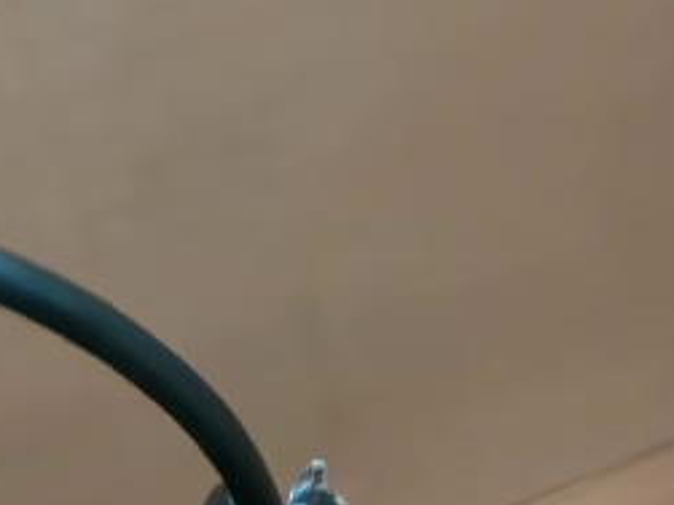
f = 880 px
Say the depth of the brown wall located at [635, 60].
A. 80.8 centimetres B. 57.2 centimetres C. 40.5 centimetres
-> B
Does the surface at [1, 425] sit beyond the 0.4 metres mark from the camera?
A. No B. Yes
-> B
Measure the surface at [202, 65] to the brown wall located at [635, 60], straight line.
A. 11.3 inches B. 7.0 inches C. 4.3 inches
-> A
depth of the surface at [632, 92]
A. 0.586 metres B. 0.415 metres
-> A
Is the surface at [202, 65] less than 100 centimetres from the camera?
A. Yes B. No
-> A
